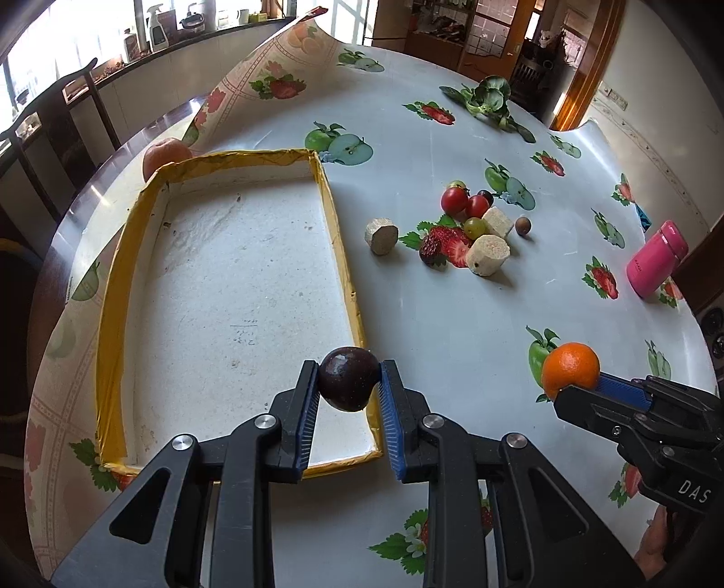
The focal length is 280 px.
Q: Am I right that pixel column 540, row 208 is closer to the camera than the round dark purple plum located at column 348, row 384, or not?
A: no
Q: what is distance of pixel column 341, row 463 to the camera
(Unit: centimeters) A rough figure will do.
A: 13 cm
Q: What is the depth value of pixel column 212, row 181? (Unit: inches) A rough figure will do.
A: 11 in
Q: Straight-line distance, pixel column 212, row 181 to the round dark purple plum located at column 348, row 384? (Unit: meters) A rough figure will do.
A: 0.28 m
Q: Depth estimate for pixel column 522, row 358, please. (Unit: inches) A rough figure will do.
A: 8 in
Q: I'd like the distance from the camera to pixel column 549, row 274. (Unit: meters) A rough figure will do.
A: 0.27 m
